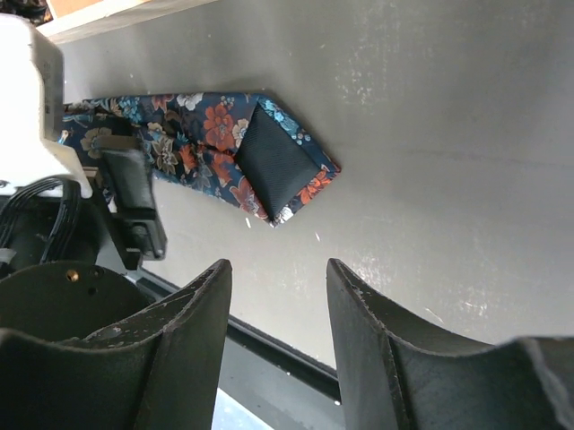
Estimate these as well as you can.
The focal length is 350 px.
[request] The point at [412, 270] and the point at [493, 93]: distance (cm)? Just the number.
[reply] 9
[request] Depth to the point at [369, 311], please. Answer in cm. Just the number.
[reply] 9
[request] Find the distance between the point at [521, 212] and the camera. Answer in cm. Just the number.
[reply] 14
